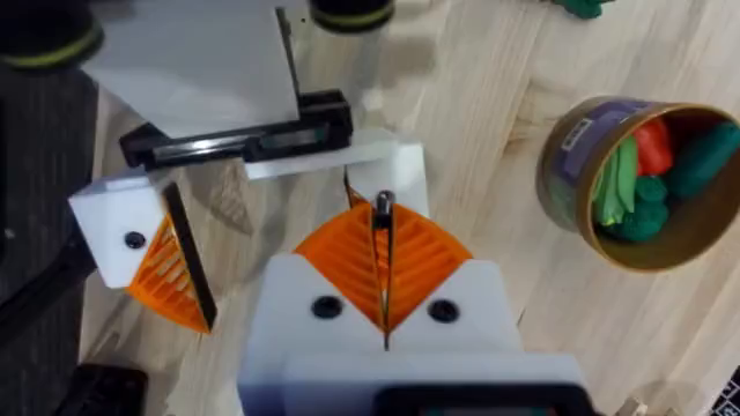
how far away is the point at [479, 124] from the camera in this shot 39.4 centimeters
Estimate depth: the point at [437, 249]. 15.8 centimeters
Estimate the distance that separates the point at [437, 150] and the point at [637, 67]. 20.1 centimeters
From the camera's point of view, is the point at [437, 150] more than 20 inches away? No
